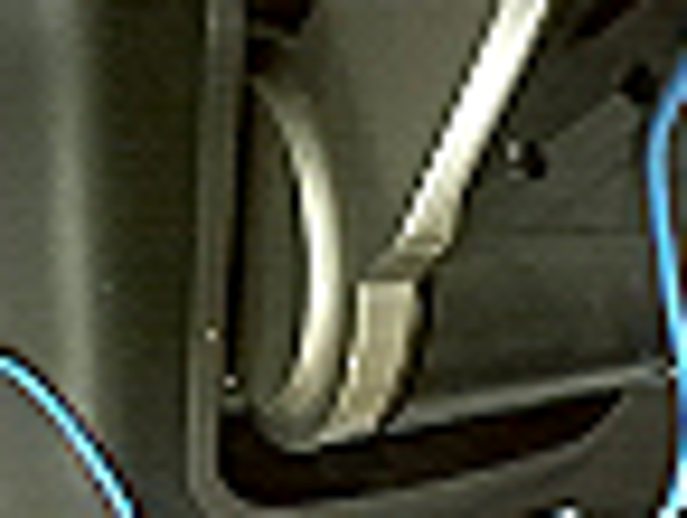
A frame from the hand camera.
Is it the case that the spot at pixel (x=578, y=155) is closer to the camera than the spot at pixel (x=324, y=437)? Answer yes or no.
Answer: yes
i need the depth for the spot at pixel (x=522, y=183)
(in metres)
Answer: 0.191m
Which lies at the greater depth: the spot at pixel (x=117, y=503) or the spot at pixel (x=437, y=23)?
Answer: the spot at pixel (x=117, y=503)
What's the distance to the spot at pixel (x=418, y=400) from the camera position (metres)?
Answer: 0.248m
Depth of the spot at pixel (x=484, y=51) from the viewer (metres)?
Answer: 0.184m
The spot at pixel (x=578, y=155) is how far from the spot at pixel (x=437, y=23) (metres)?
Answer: 0.044m
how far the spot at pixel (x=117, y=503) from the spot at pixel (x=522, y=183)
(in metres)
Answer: 0.186m
